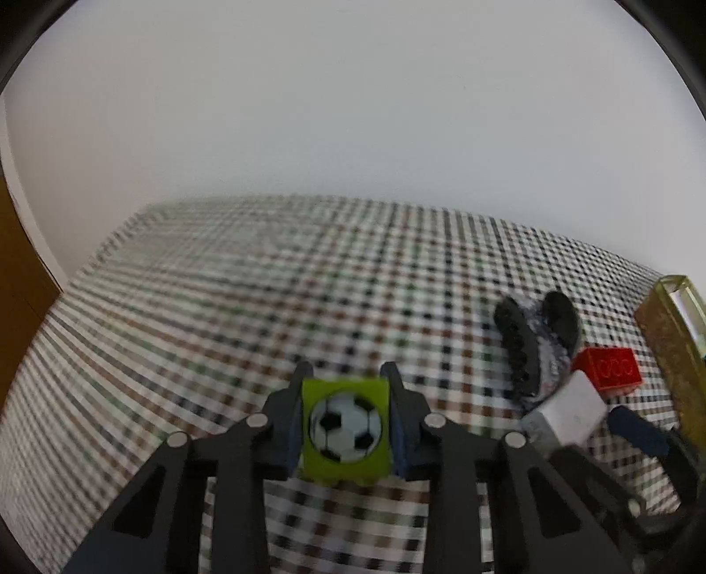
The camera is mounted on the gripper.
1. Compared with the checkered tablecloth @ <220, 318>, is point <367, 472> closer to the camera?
Yep.
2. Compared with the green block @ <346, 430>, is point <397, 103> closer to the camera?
Nope.
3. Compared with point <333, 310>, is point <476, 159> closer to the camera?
Nope.
